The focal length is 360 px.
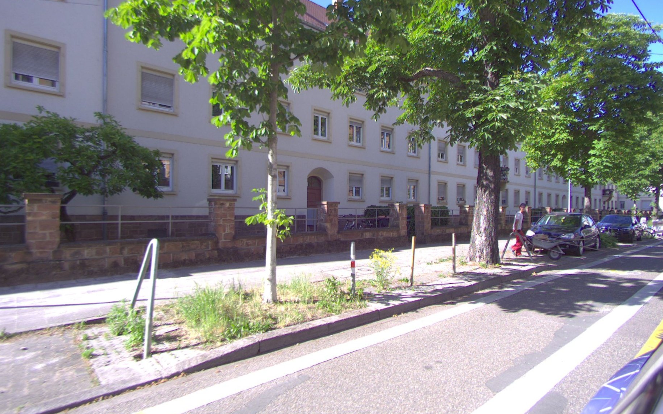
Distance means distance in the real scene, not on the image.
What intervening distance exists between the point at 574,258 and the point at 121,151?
44.3ft

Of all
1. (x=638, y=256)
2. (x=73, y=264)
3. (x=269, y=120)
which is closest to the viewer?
(x=269, y=120)

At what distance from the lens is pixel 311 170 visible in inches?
731

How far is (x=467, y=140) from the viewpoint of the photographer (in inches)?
346

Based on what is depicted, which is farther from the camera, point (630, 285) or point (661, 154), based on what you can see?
point (661, 154)

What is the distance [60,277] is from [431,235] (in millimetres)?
12321

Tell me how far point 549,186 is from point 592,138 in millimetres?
27544

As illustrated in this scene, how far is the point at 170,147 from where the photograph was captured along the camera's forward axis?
1389 cm

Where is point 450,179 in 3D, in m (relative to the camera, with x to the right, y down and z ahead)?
(8.91, -1.98, 27.25)

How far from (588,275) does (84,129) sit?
13.6m

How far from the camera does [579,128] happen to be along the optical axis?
58.9 ft

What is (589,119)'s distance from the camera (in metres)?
16.4

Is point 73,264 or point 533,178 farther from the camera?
point 533,178

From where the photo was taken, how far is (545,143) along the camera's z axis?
18904mm

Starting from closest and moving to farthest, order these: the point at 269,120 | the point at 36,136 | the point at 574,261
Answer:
the point at 269,120
the point at 36,136
the point at 574,261

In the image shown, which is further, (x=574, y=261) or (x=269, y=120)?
(x=574, y=261)

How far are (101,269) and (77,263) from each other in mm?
448

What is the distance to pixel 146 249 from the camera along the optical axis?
784 centimetres

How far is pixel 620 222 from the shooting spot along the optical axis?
19.4m

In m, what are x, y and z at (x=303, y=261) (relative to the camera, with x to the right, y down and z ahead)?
(-0.74, 1.39, 9.56)

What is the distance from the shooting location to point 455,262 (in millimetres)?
9258

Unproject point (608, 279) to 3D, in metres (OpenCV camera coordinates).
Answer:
(6.10, 1.55, 8.04)

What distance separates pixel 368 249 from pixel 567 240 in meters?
6.76
